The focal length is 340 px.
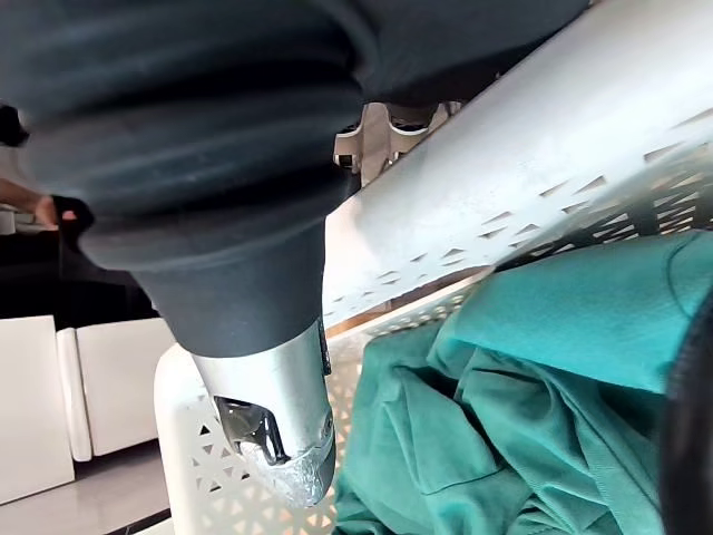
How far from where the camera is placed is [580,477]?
126 mm

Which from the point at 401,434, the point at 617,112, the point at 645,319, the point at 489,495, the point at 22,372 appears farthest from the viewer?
the point at 22,372

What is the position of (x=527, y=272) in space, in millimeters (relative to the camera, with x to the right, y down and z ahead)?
(66, -3, 125)

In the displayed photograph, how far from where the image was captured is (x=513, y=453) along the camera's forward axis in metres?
0.140

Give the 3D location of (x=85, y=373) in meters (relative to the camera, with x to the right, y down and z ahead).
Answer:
(-0.309, 0.109, 0.399)

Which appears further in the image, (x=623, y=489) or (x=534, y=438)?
(x=534, y=438)

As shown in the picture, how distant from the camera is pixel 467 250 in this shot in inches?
4.08

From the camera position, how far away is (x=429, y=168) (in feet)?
0.275

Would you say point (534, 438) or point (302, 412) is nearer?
point (302, 412)

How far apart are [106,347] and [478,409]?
0.440m

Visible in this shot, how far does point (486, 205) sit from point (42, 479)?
51.5cm

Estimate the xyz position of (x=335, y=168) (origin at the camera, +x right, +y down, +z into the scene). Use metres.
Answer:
(-0.002, -0.019, 0.057)

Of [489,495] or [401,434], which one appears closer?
[489,495]

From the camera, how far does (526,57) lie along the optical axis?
0.065 m

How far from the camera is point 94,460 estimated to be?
0.396 m

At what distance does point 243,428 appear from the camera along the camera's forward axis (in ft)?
0.218

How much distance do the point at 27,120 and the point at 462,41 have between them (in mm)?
69

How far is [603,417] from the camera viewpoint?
0.405 feet

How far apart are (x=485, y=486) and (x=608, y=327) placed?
0.088 meters

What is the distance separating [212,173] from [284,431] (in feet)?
0.165

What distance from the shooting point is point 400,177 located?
0.286ft

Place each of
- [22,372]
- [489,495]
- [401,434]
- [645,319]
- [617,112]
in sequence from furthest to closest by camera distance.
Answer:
1. [22,372]
2. [401,434]
3. [489,495]
4. [645,319]
5. [617,112]

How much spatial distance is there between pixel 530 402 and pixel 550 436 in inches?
0.54
